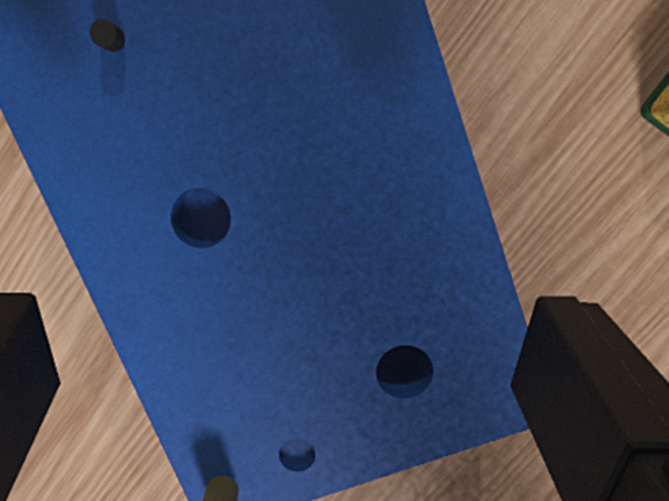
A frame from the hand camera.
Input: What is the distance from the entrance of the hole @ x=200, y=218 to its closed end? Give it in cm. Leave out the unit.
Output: 1.0
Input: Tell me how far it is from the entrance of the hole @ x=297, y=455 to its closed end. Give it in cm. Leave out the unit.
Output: 0.4
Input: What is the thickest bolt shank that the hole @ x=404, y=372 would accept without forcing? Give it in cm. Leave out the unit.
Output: 1.6
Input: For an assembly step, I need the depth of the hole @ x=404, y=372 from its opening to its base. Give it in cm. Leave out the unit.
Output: 1.8
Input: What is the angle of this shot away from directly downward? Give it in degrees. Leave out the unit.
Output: 11
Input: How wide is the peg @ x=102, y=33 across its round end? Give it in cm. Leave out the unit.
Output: 0.6
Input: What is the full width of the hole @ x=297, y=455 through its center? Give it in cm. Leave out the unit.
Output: 1.1
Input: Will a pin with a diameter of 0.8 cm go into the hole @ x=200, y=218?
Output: yep
